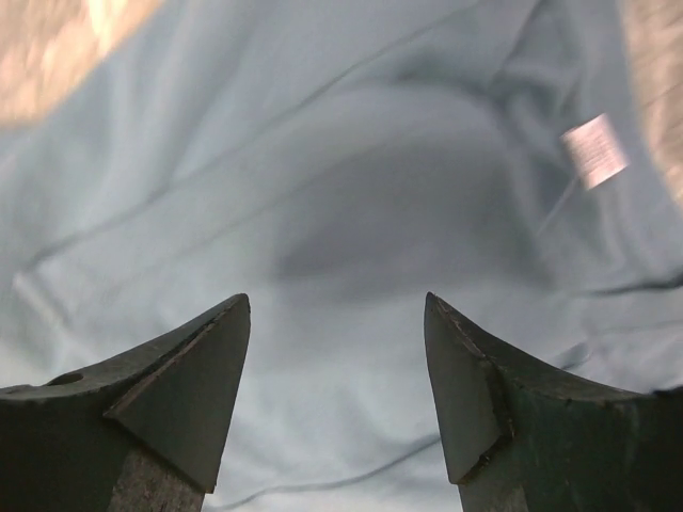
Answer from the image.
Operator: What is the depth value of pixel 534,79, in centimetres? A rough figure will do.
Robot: About 17 cm
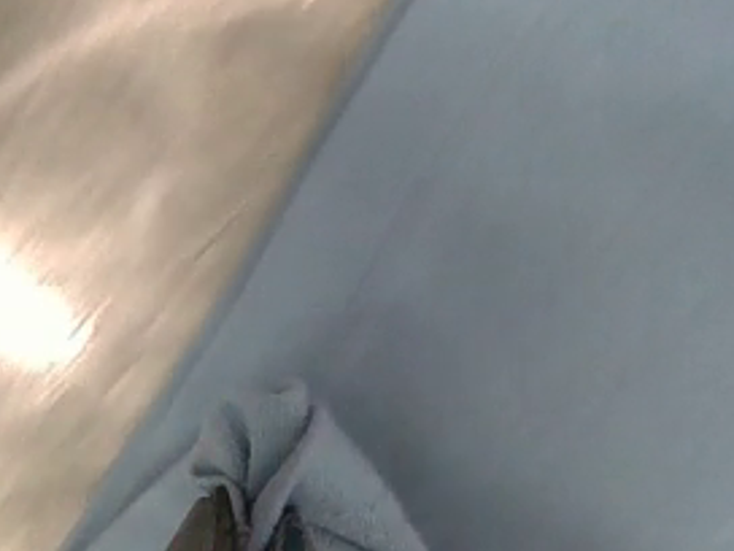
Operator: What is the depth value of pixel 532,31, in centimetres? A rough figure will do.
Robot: About 17 cm
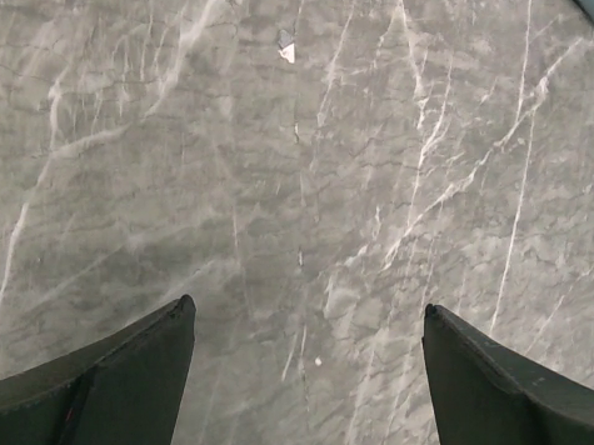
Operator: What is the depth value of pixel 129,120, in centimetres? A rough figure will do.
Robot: About 21 cm
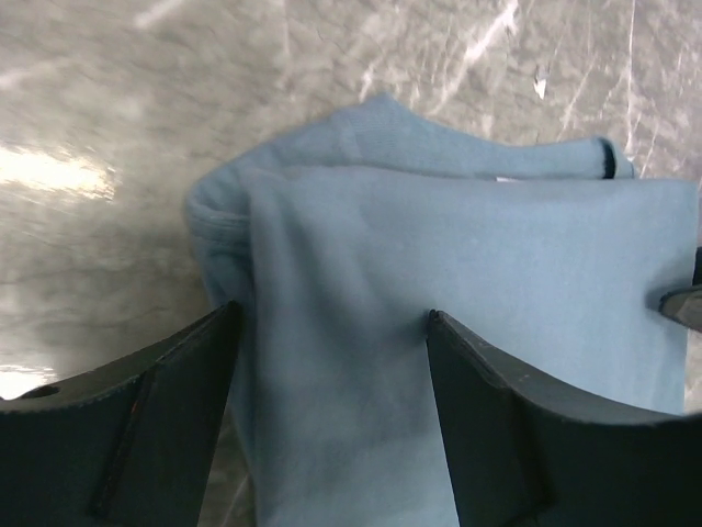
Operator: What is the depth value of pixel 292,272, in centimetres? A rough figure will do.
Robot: About 14 cm
